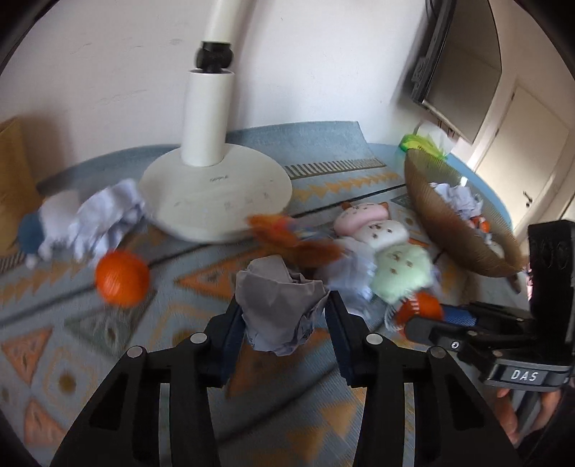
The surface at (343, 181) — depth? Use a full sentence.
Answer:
The camera sees the surface at (343, 181) at a depth of 29.7 cm.
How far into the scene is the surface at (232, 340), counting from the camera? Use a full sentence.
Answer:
The picture puts the surface at (232, 340) at a depth of 8.2 cm.
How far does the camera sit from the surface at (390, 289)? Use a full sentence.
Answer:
Judging by eye, the surface at (390, 289) is 13.3 cm from the camera.
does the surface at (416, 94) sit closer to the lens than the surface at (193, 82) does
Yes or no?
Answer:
No
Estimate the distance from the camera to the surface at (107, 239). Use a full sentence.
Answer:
The surface at (107, 239) appears at a camera distance of 12.1 cm.
